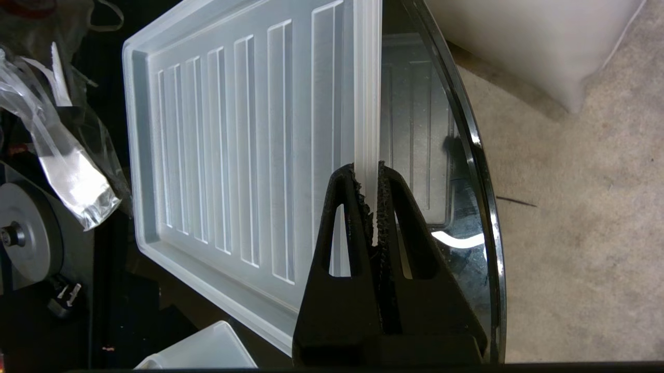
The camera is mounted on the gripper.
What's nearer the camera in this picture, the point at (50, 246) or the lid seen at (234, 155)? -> the lid seen at (234, 155)
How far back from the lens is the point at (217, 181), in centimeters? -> 23.6 centimeters
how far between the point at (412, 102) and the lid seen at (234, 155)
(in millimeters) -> 118 millimeters
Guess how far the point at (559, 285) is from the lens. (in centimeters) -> 53.8 centimeters
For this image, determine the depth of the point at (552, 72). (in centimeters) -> 42.0 centimeters
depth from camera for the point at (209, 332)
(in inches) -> 12.6 inches
